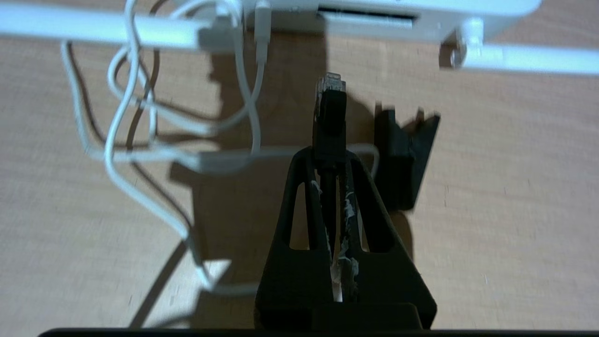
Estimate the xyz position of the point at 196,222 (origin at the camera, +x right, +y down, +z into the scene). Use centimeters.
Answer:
(-5.8, 2.7, 17.1)

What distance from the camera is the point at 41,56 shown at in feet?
0.547

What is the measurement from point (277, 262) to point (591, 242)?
237 mm

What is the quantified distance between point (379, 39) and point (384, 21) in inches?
0.61

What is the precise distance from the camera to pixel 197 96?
174mm

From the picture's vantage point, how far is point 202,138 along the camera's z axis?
17.4 centimetres

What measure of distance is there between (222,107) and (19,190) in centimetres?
11.7

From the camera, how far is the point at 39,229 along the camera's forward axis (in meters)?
0.163

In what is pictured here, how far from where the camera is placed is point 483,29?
0.578 feet

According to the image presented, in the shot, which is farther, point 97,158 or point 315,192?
point 97,158

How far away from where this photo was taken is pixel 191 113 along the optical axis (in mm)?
174

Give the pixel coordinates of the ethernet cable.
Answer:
[331,82]

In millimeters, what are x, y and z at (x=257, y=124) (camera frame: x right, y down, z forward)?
(-24, -28, 173)

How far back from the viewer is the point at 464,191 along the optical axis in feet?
0.621

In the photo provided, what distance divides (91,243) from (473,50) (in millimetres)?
238

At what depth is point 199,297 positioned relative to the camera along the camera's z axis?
167mm

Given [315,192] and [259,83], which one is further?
[259,83]
